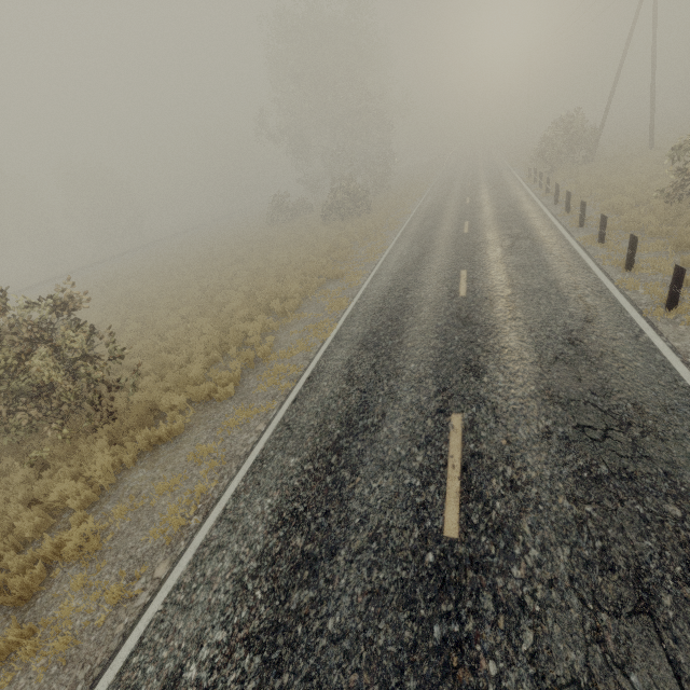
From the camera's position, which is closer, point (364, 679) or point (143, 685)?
point (364, 679)

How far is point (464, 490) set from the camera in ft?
15.6

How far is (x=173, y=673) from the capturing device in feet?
12.3

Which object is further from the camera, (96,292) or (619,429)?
(96,292)

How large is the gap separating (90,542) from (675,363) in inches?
406

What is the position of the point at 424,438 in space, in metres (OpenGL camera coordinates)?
(1.32, -1.55, -5.73)

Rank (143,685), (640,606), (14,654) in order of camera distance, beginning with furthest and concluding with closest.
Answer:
(14,654)
(143,685)
(640,606)

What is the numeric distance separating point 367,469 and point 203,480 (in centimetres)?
322

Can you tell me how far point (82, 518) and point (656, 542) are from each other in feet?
27.9

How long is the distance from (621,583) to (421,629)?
2.07 meters

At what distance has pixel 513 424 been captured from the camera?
556 centimetres

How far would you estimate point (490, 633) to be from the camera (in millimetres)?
3361

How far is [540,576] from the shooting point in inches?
145

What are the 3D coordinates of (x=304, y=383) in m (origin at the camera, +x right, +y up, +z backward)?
(-0.97, -0.92, -8.25)

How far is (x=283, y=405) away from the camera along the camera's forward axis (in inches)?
303

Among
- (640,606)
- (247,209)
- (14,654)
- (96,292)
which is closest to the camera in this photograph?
(640,606)

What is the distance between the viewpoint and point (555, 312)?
8305 mm

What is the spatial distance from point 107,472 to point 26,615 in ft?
7.63

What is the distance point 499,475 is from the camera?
4812 millimetres

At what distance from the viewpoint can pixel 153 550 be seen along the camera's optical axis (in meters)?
5.38

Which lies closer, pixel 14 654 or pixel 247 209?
pixel 14 654

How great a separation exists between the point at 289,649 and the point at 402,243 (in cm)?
1653
